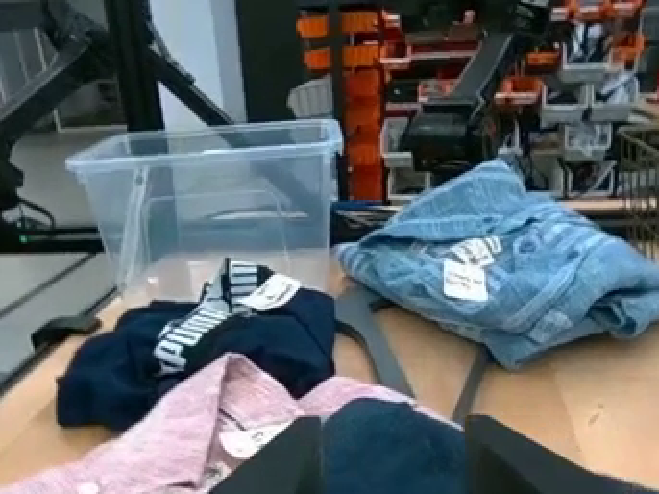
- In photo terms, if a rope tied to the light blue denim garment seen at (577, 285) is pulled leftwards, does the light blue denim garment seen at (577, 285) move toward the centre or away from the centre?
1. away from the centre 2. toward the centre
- 2
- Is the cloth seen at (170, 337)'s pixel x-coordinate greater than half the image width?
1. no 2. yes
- 1
